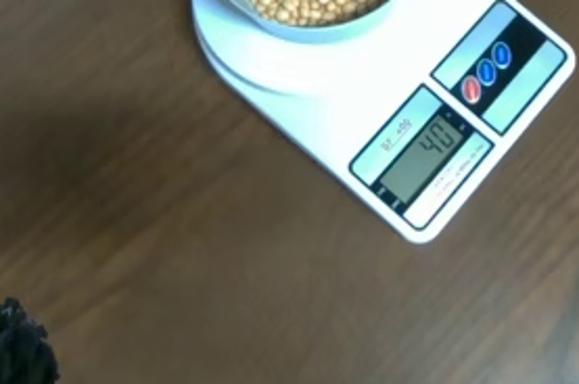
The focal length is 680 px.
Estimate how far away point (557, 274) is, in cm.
38.5
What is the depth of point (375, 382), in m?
0.368
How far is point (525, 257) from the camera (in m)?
0.388
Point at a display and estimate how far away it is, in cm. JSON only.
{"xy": [406, 176], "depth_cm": 38.6}
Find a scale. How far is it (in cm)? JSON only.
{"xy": [406, 103], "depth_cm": 39.6}
